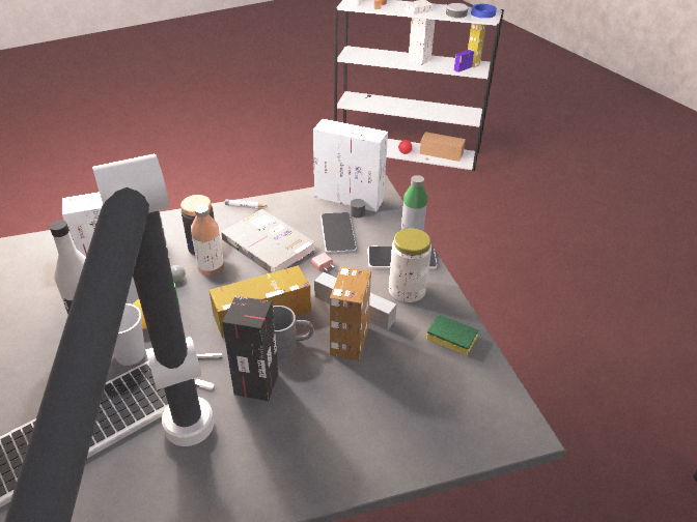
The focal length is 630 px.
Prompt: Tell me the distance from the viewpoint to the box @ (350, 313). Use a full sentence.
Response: By my estimate, the box @ (350, 313) is 1.19 m from the camera.

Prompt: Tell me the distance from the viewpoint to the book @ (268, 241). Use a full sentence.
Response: By my estimate, the book @ (268, 241) is 1.52 m from the camera.

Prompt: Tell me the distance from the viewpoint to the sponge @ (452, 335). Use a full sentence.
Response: By my estimate, the sponge @ (452, 335) is 1.30 m from the camera.

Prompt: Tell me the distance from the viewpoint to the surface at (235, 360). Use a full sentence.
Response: By my estimate, the surface at (235, 360) is 1.13 m from the camera.

